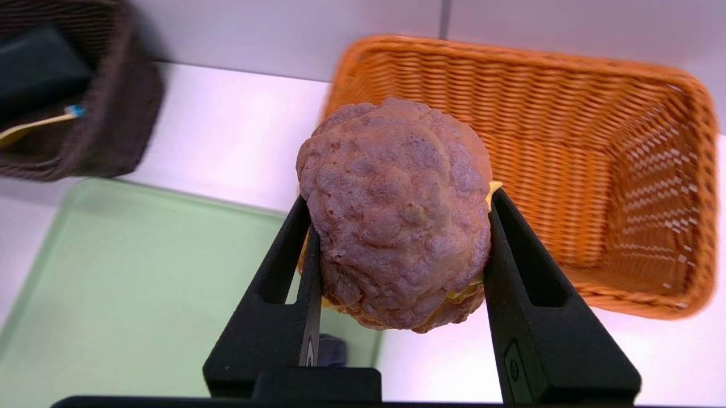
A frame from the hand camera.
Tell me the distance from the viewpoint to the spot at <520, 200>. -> roughly 34.8 centimetres
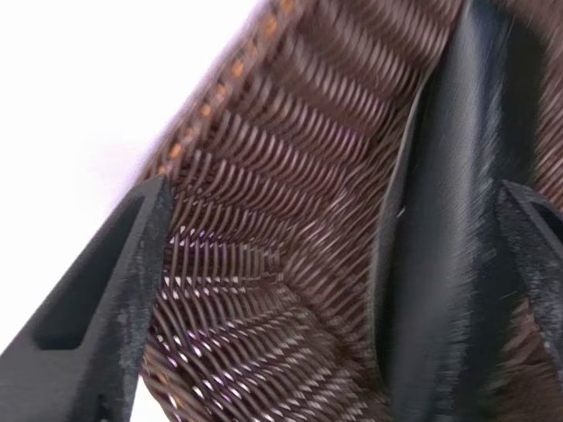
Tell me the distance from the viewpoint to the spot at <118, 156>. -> roughly 21.6 centimetres
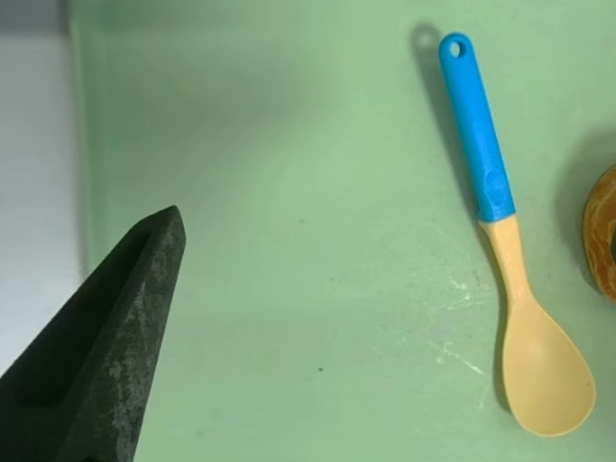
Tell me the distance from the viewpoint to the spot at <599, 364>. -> roughly 26.4 centimetres
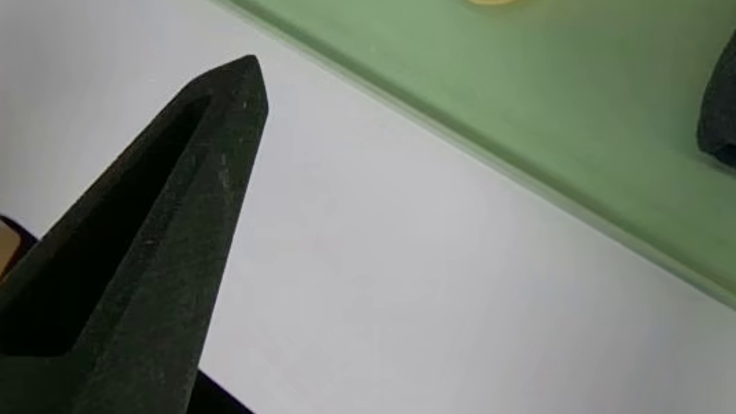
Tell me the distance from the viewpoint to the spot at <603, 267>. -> roughly 33.7 centimetres
